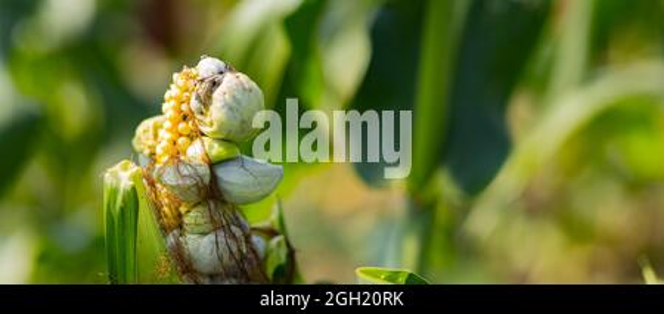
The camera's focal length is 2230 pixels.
(1) distance camera the surface at (225, 193)
In feet, please. Number only.
Solution: 4.3
(2) From where this photo was taken, how far away is the corn cob? In feet, please. Number only.
Solution: 4.2
(3) Please estimate how far the surface at (213, 161) lies from the green leaf seen at (132, 230). In feet, please. Number only.
Solution: 0.2
(4) What's the camera depth reading for the white fungal gall seen at (227, 106)? In feet, please. Number only.
Solution: 4.2
(5) If I'm looking through this camera, how far away is the sunlit leaf seen at (387, 276)? In feet, please. Number only.
Solution: 4.4
